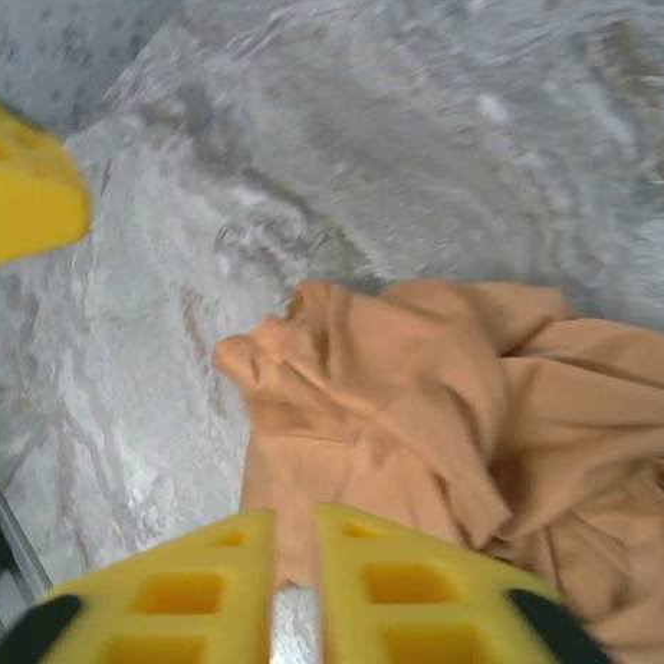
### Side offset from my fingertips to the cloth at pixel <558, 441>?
right: 11.7 centimetres

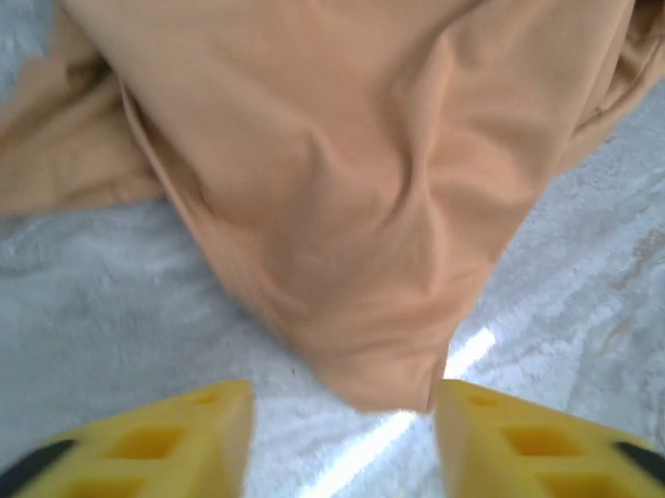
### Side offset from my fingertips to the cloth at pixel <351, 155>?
right: 0.3 centimetres

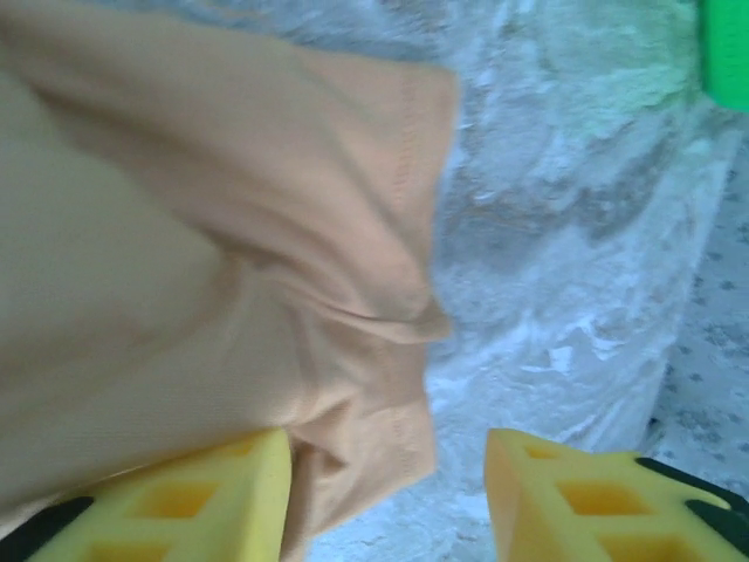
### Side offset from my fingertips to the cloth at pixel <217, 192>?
left: 4.7 centimetres

